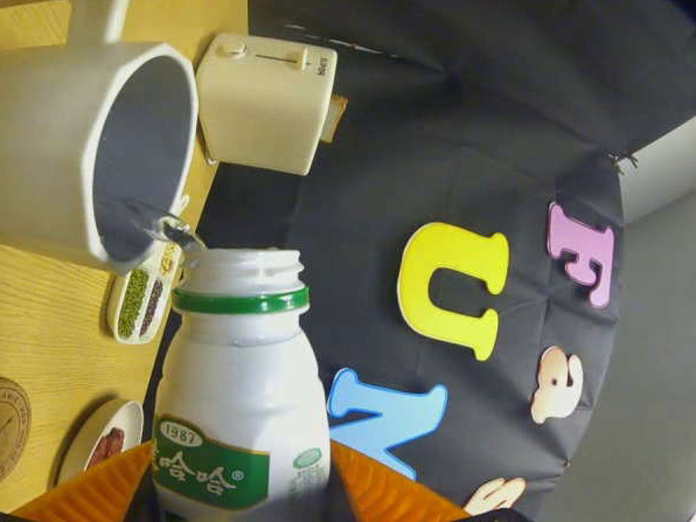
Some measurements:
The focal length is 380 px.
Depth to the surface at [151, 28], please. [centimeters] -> Close to 21.2 cm.
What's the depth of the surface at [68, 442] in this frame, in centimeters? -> 22.2 cm.
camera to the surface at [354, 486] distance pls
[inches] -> Looks like 3.9 in.
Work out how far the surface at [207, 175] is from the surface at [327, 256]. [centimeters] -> Straight line: 30.1 cm.
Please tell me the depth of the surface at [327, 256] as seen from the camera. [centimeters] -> Somewhere near 74.0 cm.
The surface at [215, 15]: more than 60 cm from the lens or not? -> Nope
